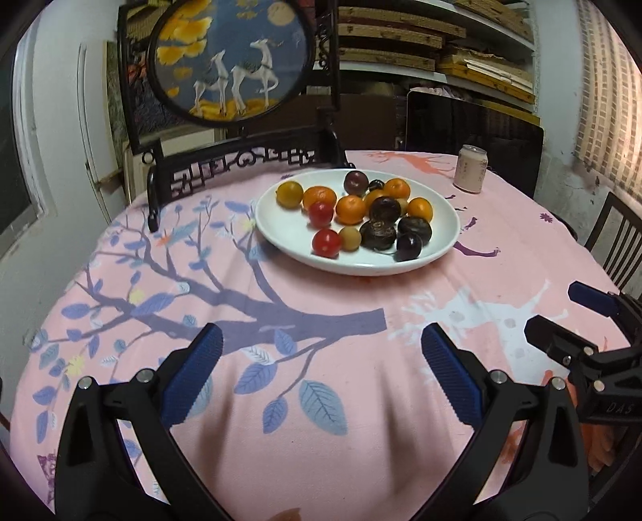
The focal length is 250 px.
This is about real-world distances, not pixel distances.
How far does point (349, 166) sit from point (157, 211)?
0.363 metres

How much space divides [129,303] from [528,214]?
2.149ft

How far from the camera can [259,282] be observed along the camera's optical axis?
0.767 feet

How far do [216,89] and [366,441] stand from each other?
0.489m

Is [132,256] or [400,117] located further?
[400,117]

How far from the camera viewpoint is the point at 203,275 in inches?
9.61

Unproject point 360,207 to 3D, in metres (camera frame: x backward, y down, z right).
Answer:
(-0.297, -0.058, 0.048)

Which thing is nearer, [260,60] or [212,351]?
[212,351]

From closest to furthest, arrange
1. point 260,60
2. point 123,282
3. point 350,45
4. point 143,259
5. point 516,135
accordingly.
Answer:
point 123,282 → point 143,259 → point 260,60 → point 350,45 → point 516,135

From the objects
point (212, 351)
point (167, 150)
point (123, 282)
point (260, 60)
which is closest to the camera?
point (212, 351)

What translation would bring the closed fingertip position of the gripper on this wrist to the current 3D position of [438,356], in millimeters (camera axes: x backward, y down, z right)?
(40, 9, 51)

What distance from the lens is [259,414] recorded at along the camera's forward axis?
137 mm

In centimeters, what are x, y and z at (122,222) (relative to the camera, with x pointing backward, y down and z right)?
(-34.1, -5.9, -36.2)

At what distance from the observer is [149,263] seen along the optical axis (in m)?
0.265

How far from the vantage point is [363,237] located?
26.7cm

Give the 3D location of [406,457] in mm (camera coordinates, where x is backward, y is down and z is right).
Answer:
(-110, 129, 54)

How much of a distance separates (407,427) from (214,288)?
21.0 cm

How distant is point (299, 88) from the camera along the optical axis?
0.392 meters

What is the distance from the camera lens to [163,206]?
0.385 meters

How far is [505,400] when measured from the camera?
1.96 inches

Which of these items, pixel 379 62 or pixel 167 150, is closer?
pixel 379 62

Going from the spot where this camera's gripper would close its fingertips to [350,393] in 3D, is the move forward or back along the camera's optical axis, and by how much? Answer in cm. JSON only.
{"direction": "forward", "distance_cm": 2.1}

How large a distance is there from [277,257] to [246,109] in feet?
0.958

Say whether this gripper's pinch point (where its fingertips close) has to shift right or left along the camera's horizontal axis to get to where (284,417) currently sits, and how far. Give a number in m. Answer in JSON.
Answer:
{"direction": "left", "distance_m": 0.024}

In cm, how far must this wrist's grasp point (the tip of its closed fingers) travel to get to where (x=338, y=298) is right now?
9.3

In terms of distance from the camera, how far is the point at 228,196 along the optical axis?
388 millimetres

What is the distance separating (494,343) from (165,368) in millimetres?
238
